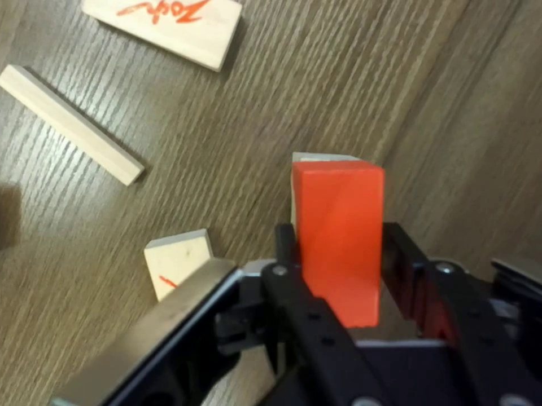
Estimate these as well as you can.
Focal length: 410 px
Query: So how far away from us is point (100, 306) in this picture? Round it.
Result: 0.21 m.
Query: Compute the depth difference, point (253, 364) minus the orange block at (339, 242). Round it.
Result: 0.07 m.
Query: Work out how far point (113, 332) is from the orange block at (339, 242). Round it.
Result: 0.13 m.
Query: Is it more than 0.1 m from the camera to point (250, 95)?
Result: Yes.
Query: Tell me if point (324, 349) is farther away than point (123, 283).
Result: No.
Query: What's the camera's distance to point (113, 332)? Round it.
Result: 0.22 m.
